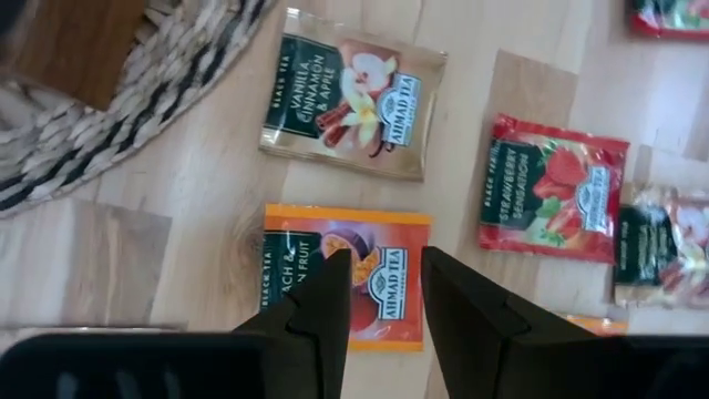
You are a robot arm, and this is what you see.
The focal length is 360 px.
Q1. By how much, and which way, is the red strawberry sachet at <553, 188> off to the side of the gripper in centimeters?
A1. In the left-right direction, the red strawberry sachet at <553, 188> is displaced from the claw by 8.8 cm to the right.

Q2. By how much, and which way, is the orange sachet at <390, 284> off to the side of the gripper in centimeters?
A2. In the left-right direction, the orange sachet at <390, 284> is displaced from the claw by 0.5 cm to the right.

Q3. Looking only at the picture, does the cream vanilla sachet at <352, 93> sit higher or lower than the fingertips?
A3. In the picture, the cream vanilla sachet at <352, 93> appears higher than the fingertips.

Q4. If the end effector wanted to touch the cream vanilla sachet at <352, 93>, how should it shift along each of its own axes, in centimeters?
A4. Using the gripper's own axes, the move from the fingertips to the cream vanilla sachet at <352, 93> is 1.2 cm to the left, 4.6 cm up and 7.3 cm forward.

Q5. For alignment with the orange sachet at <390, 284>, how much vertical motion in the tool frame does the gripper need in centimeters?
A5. In the gripper's frame, the orange sachet at <390, 284> sits relative to its pointing line, up or down, at 3.7 cm down.

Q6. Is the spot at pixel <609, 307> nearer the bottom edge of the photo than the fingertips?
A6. Yes.

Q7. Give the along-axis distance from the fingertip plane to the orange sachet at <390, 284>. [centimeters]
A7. Moving straight along its axis, the tool tip reaches the level of the orange sachet at <390, 284> after 4.8 cm.

